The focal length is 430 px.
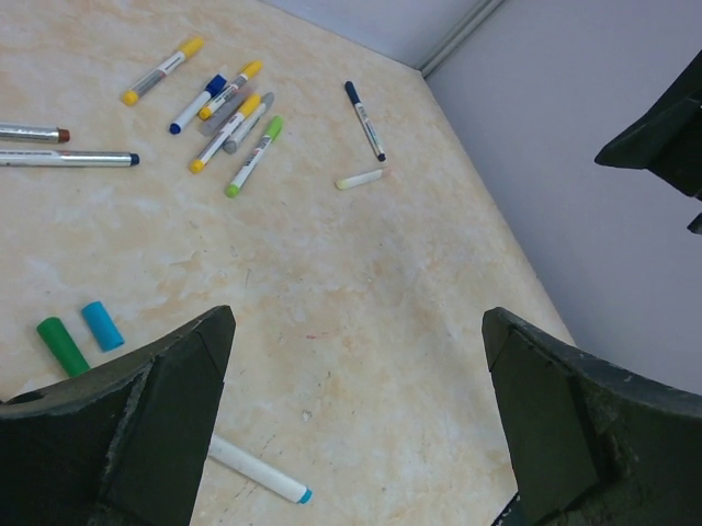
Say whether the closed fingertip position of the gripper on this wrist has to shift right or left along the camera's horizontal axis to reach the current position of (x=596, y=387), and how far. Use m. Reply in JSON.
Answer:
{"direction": "right", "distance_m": 0.044}

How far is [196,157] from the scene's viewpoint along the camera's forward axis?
1.262 feet

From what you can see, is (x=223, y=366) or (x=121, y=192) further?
(x=121, y=192)

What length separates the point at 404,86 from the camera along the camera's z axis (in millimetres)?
809

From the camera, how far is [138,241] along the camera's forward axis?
1.015 feet

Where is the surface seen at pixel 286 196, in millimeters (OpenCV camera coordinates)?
(-71, -69, 438)

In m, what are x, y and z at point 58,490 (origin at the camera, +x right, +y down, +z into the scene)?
(-0.046, 0.035, 0.065)

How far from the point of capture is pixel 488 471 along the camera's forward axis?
0.44 meters

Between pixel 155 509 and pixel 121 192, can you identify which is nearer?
pixel 155 509

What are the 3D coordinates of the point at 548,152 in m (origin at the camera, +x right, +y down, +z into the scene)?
(0.360, -0.208, 0.797)

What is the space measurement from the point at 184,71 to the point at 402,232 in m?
0.30

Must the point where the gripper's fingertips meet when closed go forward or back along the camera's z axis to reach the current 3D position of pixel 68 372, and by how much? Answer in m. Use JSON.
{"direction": "forward", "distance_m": 0.087}

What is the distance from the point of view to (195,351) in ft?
0.38

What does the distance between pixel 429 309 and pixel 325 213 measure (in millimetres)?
168

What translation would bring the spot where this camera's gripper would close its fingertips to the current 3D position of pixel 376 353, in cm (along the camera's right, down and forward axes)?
(1.8, 6.8, 26.6)

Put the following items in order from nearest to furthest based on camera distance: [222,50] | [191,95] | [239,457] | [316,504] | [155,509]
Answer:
[155,509] < [239,457] < [316,504] < [191,95] < [222,50]

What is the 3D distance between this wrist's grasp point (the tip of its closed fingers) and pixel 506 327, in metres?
0.05

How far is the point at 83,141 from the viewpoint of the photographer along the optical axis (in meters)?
0.32

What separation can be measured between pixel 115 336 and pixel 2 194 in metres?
0.12

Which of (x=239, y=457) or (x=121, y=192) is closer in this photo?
(x=239, y=457)

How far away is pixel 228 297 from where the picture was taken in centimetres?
33.7

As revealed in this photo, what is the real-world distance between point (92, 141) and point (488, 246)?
0.57m

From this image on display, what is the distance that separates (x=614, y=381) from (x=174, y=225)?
32.3cm

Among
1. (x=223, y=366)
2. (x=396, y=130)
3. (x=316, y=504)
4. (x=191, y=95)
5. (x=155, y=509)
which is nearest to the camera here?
(x=155, y=509)

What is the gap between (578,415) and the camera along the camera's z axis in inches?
3.32

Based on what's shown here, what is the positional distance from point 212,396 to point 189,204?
26.1cm

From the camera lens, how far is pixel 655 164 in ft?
1.03
